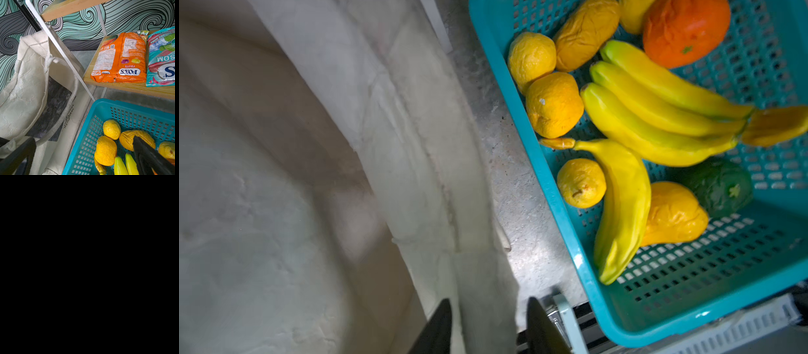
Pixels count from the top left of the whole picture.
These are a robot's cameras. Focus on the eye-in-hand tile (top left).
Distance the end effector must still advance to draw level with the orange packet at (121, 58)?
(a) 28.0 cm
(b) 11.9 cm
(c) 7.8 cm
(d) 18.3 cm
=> (d) 18.3 cm
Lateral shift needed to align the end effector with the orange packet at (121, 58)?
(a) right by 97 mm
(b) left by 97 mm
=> (a) right by 97 mm
